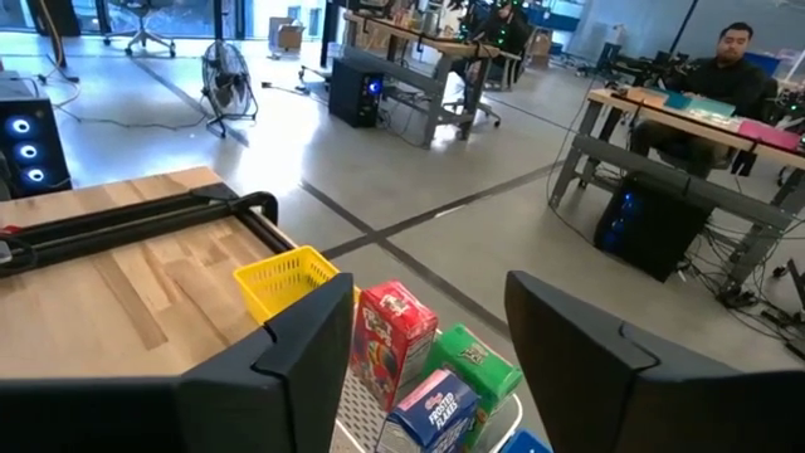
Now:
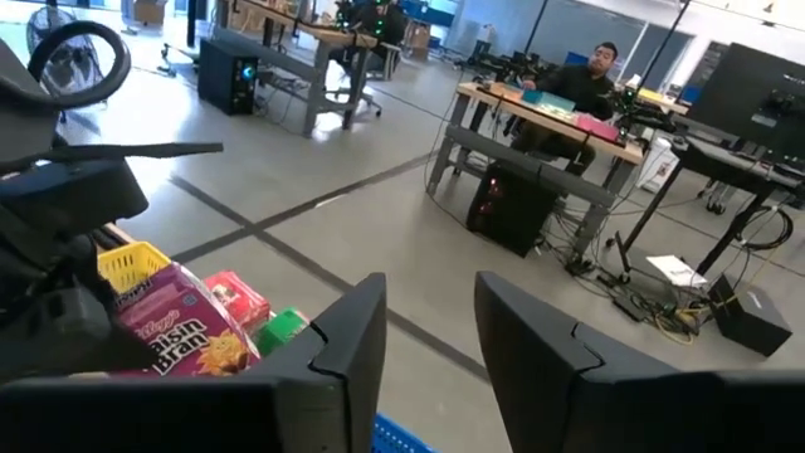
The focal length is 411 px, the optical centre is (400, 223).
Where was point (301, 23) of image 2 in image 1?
[425, 37]
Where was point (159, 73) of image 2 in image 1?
[296, 92]
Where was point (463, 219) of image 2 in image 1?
[590, 236]
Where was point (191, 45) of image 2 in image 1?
[324, 66]
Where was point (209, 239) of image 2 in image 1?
[336, 244]
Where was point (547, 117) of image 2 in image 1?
[699, 124]
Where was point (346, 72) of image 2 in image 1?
[465, 83]
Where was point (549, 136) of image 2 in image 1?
[698, 145]
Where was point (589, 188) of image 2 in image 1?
[753, 205]
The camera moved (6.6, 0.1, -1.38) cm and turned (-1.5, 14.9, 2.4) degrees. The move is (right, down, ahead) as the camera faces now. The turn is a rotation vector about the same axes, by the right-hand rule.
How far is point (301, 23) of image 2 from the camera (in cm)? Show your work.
Same point in image 1: (425, 37)
Lens distortion: small
With the camera's turn undone = (425, 37) rotated by (1.5, -14.9, -2.4) degrees = (308, 21)
Shift in x = 308 − 301 = 7 px, too small to triangulate
Depth by eye ≈ 306.7 cm
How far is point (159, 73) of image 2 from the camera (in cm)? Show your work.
Same point in image 1: (296, 92)
Lens distortion: small
With the camera's turn undone = (296, 92) rotated by (1.5, -14.9, -2.4) degrees = (163, 72)
Shift in x = 163 − 159 = 4 px, too small to triangulate
Depth by eye ≈ 371.2 cm
